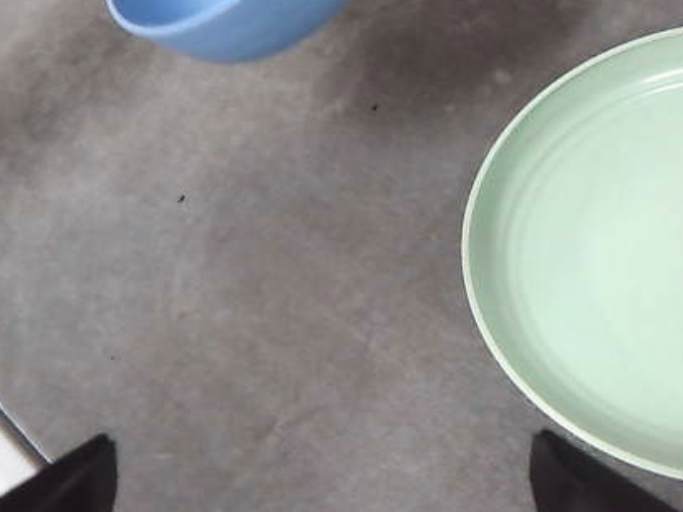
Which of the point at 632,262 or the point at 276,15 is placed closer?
the point at 276,15

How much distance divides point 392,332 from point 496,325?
54 millimetres

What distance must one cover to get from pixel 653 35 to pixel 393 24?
146 mm

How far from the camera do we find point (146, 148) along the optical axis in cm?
45.6

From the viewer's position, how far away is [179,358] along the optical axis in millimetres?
381

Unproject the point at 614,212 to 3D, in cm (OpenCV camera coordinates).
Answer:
(12.1, -1.9, 33.7)

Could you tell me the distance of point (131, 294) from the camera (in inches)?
16.15

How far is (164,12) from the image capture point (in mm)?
346

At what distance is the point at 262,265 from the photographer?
1.276 ft

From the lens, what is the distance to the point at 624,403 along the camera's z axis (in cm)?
29.9

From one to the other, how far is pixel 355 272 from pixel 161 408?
0.119 m

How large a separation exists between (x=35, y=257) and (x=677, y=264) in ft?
1.145

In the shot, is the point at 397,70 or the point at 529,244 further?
the point at 397,70

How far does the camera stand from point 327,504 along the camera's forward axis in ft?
1.058

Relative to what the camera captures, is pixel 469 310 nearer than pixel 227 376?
Yes

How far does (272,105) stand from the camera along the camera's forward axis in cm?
43.5

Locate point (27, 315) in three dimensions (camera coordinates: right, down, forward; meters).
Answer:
(-0.182, 0.035, 0.428)

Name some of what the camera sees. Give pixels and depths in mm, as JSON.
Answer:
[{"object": "green plate", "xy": [675, 249], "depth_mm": 320}]
